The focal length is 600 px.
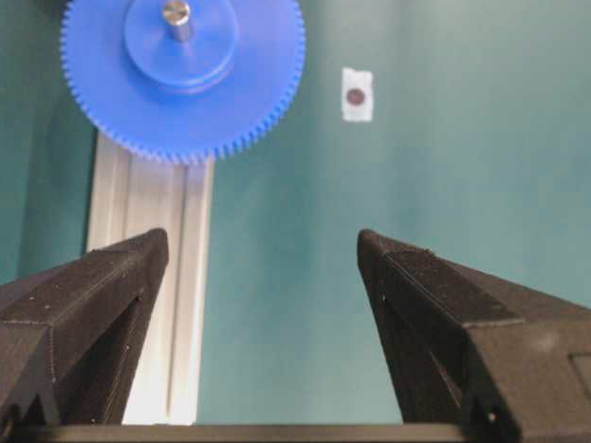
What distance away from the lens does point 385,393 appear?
1.089ft

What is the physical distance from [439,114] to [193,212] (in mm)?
159

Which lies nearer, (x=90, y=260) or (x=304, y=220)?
(x=90, y=260)

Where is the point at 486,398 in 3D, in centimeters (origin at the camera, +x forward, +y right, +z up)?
(7.9, 2.5, -2.3)

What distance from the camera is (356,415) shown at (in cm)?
32.9

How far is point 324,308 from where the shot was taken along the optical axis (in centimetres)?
33.9

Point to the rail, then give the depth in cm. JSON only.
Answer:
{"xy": [188, 299], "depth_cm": 32.6}

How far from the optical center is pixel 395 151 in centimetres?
35.9

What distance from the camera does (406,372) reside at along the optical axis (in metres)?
0.132

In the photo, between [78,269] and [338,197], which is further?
[338,197]

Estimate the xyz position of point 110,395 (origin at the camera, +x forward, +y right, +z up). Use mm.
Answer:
(123, -38, -36)

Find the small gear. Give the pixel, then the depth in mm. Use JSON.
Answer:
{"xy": [182, 75], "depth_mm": 291}

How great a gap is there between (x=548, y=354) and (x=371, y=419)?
266 mm

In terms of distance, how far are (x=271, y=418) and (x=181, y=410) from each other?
1.91 inches

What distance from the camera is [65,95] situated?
0.354 meters

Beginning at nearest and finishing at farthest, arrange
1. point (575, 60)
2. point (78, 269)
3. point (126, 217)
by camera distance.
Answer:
point (78, 269) → point (126, 217) → point (575, 60)

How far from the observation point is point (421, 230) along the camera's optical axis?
35.1 centimetres

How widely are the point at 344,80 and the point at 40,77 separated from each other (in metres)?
0.182

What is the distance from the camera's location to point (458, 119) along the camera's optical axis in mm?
365
